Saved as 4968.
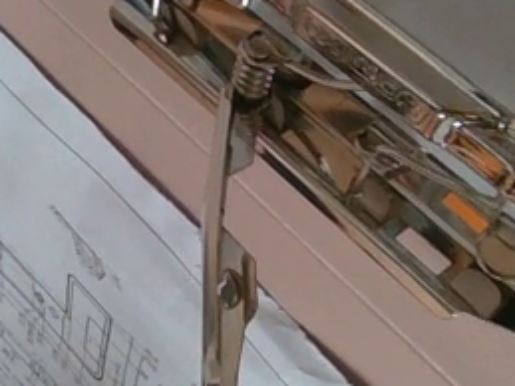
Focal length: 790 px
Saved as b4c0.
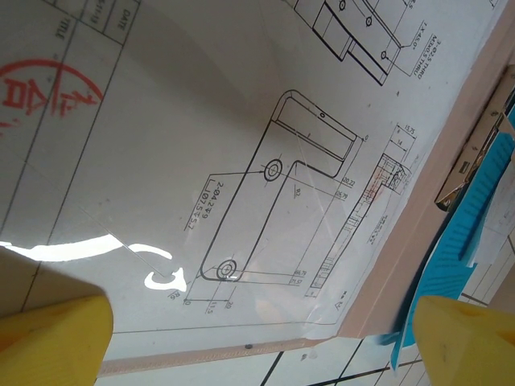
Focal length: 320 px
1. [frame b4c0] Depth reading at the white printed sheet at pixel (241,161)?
Around 10.0 centimeters
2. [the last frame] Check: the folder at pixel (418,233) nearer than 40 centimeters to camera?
Yes
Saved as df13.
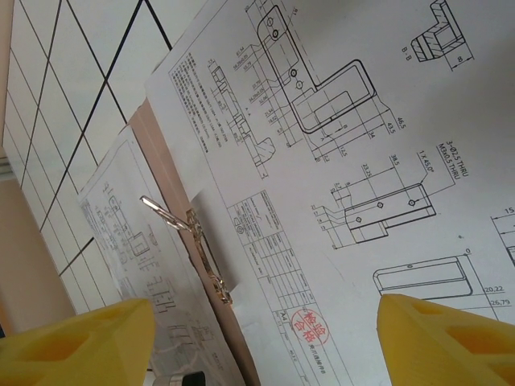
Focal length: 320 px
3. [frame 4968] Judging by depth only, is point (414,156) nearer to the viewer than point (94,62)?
Yes
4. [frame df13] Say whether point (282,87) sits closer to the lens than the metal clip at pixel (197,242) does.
Yes
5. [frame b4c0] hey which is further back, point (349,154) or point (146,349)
Point (349,154)
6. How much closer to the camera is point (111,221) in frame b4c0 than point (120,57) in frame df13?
18.7 centimeters
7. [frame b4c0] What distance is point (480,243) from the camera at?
Around 31.9 centimeters
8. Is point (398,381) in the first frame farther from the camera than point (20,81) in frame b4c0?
Yes
